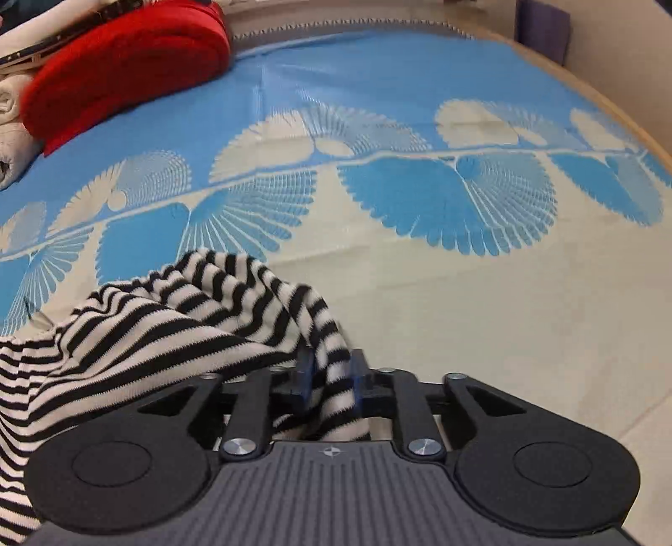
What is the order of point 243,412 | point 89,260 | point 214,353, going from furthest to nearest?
1. point 89,260
2. point 214,353
3. point 243,412

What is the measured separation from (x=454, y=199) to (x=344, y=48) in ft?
2.044

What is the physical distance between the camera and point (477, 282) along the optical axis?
0.766ft

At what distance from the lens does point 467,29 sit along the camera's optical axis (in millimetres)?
800

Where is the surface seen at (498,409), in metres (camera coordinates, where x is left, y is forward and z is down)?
(-0.044, 0.071, 0.035)

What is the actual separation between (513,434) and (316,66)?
705 millimetres

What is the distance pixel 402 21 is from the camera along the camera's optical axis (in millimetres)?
882

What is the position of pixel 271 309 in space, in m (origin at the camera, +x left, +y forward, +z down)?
(0.034, 0.165, 0.016)

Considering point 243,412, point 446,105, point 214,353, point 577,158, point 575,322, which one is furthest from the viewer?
point 446,105

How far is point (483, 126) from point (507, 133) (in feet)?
0.125

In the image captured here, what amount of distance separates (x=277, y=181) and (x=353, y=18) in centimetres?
104.4

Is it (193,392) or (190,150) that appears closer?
(193,392)

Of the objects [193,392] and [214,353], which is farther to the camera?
[214,353]

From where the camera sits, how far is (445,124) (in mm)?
382

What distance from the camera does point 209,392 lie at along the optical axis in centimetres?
7.8

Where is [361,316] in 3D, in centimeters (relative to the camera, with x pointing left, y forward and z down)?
(-2.0, 22.4, 2.6)

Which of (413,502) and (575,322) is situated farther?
(575,322)

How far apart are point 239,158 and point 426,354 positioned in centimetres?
31.6

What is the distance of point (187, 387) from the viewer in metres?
0.080

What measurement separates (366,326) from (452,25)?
1293 mm

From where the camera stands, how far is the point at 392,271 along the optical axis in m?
0.245

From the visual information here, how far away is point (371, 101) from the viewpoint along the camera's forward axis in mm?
434

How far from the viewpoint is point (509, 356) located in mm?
195
